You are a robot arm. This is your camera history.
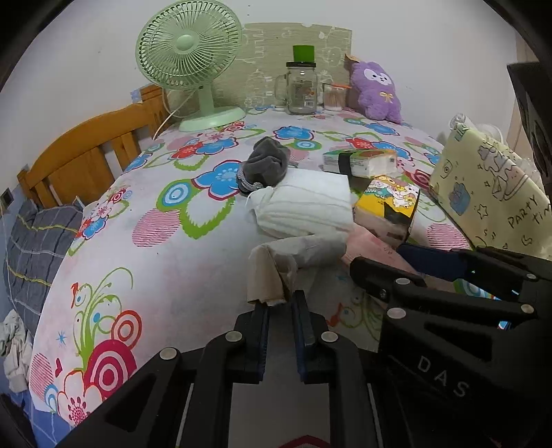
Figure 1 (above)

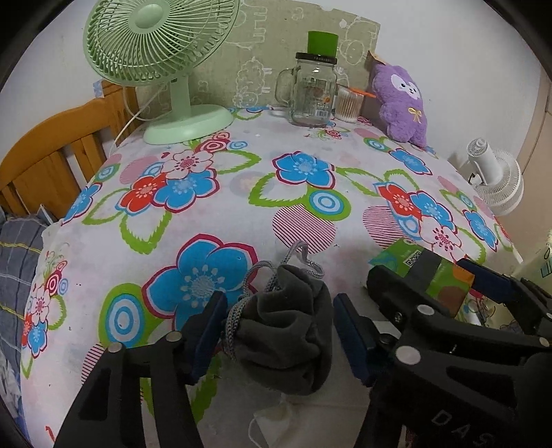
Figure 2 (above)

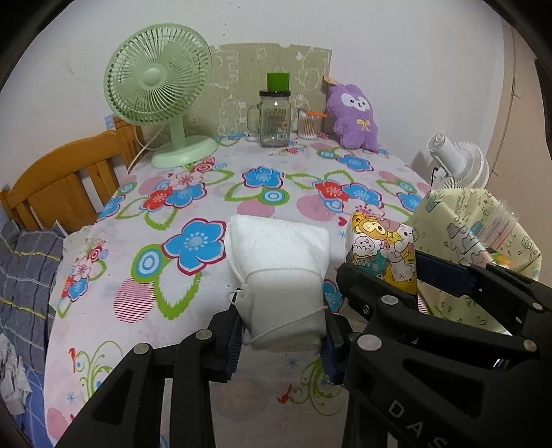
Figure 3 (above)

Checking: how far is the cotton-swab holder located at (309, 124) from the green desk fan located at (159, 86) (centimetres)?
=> That's roughly 38.5 centimeters.
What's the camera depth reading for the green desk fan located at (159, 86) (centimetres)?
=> 25.0 centimeters, roughly.
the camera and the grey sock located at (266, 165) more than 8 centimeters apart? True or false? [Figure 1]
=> true
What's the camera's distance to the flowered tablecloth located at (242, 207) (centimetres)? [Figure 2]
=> Its depth is about 19.0 centimeters.
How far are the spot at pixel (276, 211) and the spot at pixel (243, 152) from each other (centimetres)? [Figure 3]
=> My estimate is 24.0 centimeters.
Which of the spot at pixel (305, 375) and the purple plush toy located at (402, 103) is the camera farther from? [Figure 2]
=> The more distant is the purple plush toy located at (402, 103).
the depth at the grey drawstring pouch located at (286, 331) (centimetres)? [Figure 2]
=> Somewhere near 7.2 centimeters.
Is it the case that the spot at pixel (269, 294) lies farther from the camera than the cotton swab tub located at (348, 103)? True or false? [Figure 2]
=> false
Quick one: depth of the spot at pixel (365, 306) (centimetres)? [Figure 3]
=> Maybe 8.5 centimeters.
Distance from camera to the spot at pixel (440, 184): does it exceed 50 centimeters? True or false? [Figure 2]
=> false
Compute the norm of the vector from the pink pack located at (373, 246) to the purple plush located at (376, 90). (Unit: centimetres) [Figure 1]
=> Somewhere around 52.6 centimeters.
